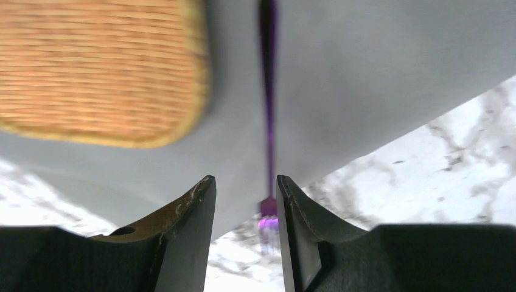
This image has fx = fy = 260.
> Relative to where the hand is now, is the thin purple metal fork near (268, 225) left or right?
Right.
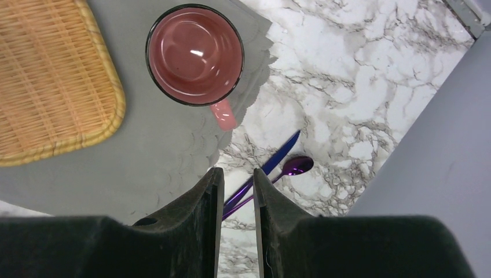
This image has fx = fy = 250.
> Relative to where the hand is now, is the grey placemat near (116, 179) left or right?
Left.
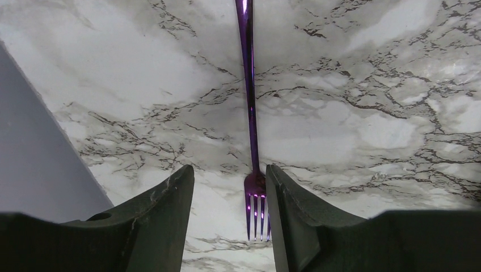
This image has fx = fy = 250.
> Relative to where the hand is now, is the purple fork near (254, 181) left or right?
Right.
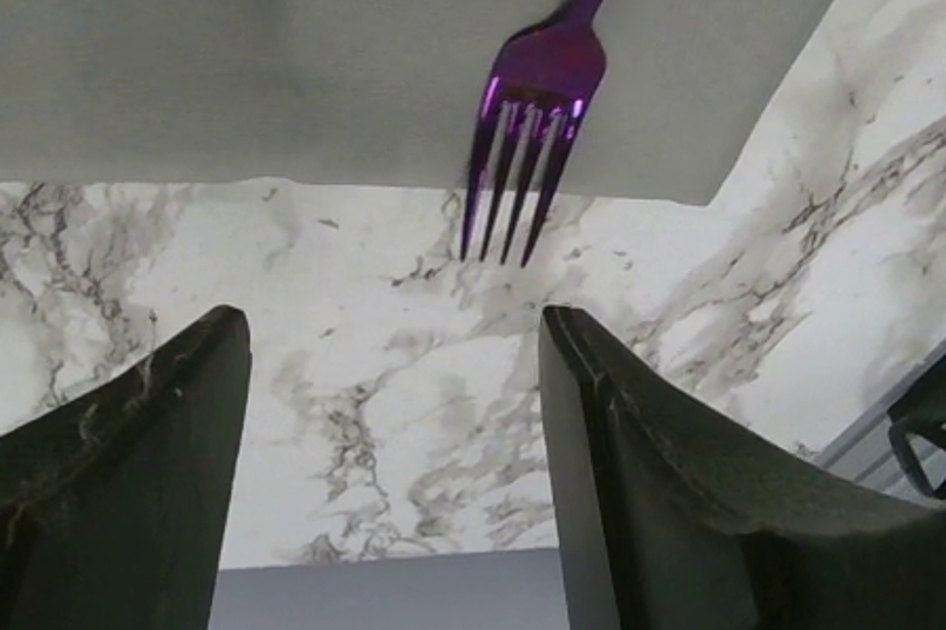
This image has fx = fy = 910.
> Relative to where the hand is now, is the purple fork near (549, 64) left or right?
Right.
